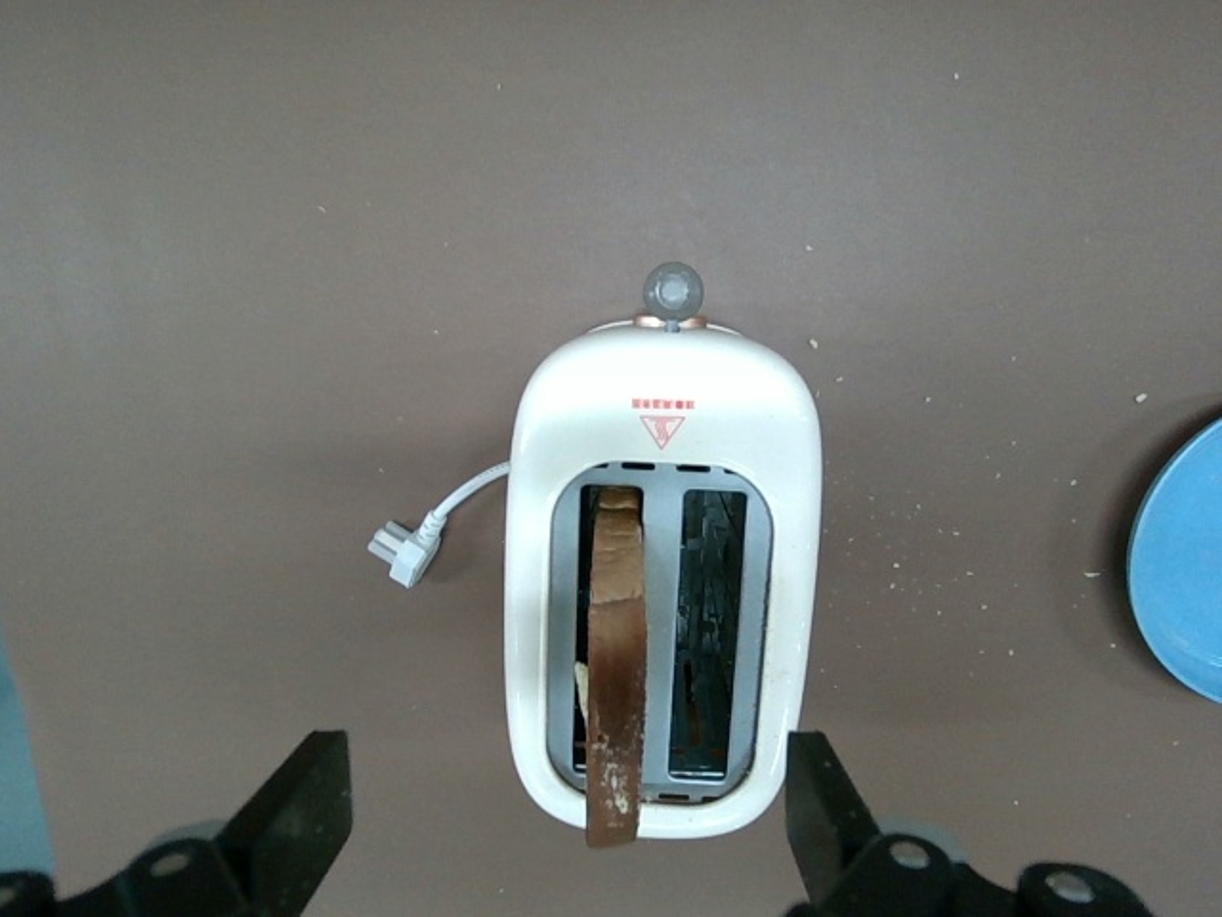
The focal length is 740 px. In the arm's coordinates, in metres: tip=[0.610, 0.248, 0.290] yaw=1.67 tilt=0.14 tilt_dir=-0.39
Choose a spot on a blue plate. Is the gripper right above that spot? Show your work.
Blue plate: pixel (1177, 533)
Going straight down, the gripper lands at: (602, 601)
Gap right in the image ≈ 0.325 m
Gap up in the image ≈ -0.042 m, ignoring height (the point only appears above the landing spot because of the viewpoint)
Image right, in the arm's axes = (cos(yaw), sin(yaw)) = (cos(1.67), sin(1.67)) = (-0.099, 0.995)
Image up, in the arm's axes = (-sin(yaw), cos(yaw)) = (-0.995, -0.099)
Move = gap right × image right + gap up × image up = 0.325 × (-0.099, 0.995) + (-0.042) × (-0.995, -0.099) = (0.010, 0.328) m
Goal = tip + move = (0.610, 0.248) + (0.010, 0.328) = (0.620, 0.576) m
Length of the move = √(0.010² + 0.328²) = 0.328 m
Lined up (within 0.02 m)? 0.328 ≥ 0.02, so no
